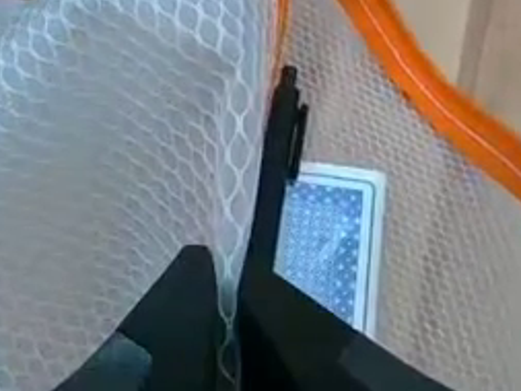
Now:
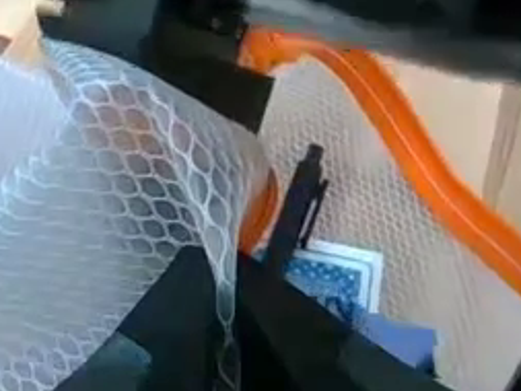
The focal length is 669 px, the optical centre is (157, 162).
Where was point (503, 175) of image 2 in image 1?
[479, 55]
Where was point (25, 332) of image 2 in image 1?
out of view
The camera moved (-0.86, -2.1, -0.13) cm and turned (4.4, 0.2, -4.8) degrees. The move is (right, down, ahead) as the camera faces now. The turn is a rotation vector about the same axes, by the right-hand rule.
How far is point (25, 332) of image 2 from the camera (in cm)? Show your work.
Match in image 1: out of view, so can't triangulate
Estimated depth ≈ 12.5 cm
